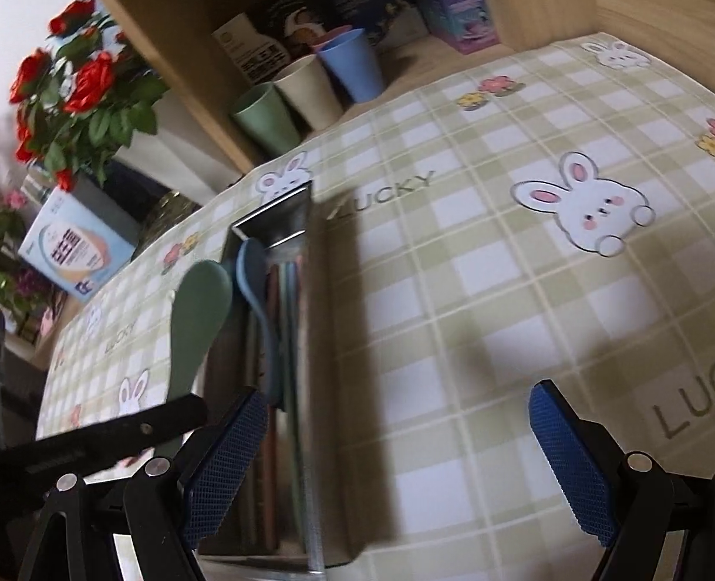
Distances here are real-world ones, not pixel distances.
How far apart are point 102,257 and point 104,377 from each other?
36.1 cm

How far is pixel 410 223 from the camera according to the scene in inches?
10.65

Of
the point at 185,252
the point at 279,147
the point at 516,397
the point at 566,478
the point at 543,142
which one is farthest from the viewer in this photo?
the point at 279,147

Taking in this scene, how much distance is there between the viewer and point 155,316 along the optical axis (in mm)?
401

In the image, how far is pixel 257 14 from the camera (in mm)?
456

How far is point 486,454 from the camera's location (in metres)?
0.16

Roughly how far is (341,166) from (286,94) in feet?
0.61

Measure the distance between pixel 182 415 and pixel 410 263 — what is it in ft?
0.57

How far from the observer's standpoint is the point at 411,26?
0.55 m

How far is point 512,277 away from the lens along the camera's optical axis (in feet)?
0.67

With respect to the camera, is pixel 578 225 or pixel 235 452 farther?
pixel 578 225

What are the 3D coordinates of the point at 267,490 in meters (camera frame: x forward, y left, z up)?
(0.205, 0.061, -0.128)

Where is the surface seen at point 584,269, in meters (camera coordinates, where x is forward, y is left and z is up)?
(0.183, -0.132, 0.013)

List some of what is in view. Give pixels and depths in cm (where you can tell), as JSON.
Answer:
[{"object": "green spoon", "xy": [199, 317], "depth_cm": 20.5}, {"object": "carton", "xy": [71, 253]}]

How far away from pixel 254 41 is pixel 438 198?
1.567 ft

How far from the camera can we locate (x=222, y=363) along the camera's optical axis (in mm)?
250

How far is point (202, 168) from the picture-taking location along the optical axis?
1.576ft

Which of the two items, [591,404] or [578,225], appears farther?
[578,225]
